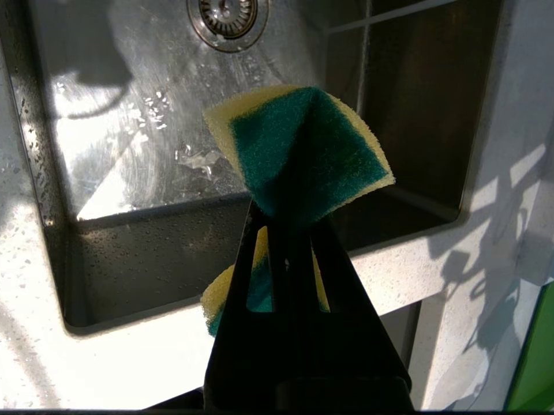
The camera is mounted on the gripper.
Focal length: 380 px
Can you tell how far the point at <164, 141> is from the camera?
50.1 cm or so.

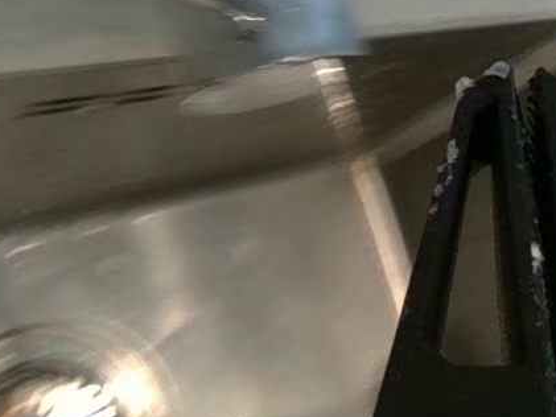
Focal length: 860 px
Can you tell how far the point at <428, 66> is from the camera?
42.9 cm or so.

